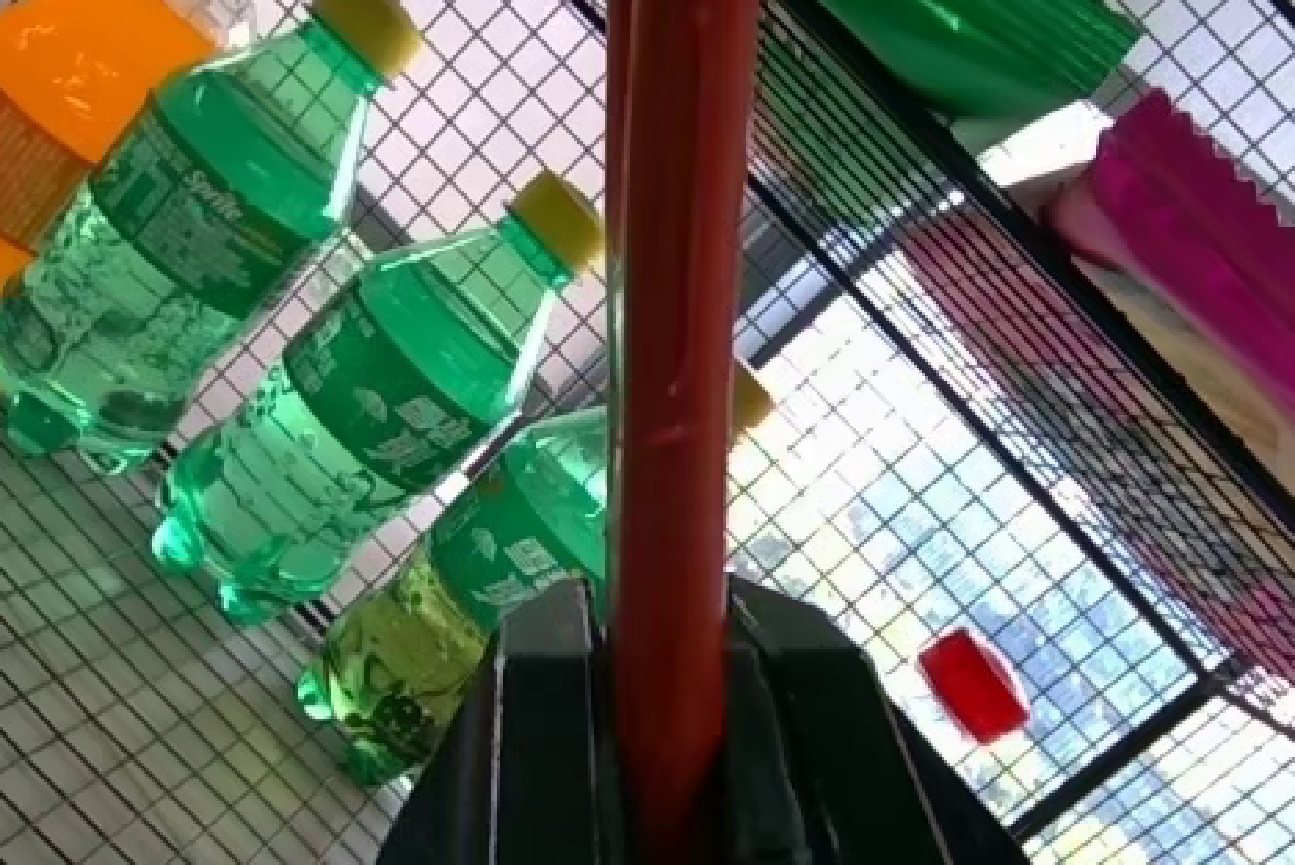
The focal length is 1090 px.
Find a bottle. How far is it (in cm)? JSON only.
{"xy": [222, 189], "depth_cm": 28.7}
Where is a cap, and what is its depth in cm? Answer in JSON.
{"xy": [352, 4], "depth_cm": 29.3}
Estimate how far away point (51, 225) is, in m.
0.320
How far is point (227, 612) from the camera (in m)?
0.334
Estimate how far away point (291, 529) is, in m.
0.317
